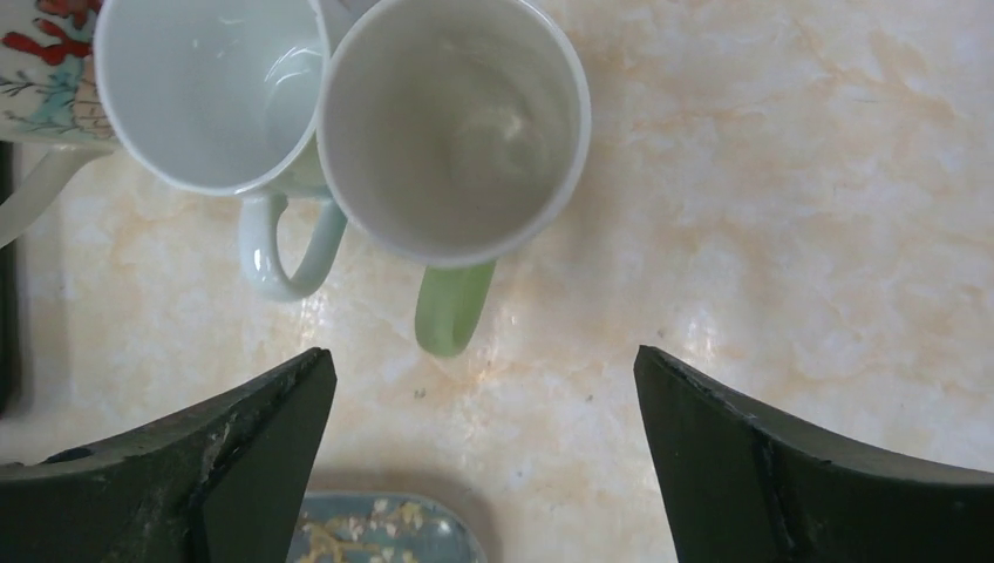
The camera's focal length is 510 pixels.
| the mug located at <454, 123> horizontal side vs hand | Left |
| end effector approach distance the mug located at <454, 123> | 5in |
